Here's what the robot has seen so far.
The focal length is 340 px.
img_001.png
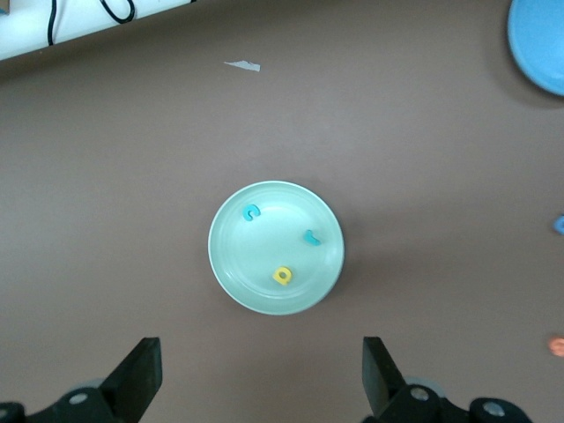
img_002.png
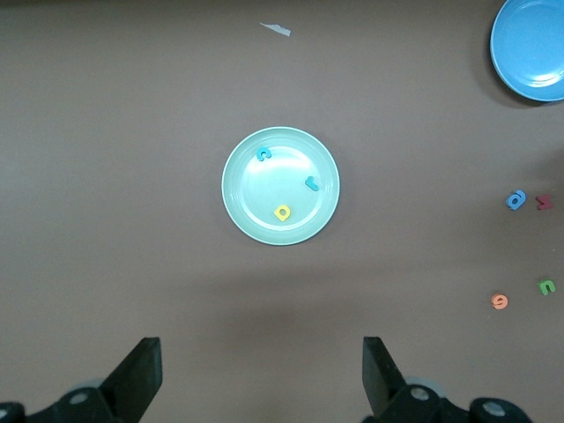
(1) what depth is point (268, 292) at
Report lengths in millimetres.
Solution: Maybe 607 mm.
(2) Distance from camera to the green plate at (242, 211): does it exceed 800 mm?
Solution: no
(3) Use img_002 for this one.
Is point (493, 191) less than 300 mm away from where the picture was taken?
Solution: no
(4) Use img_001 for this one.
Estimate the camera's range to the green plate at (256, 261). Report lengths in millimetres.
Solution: It's 517 mm away.
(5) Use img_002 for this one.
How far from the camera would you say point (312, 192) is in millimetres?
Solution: Depth: 590 mm.
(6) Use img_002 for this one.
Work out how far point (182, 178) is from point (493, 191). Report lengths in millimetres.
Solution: Around 546 mm, point to point.
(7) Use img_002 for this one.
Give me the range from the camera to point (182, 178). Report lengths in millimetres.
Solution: Estimated at 594 mm.
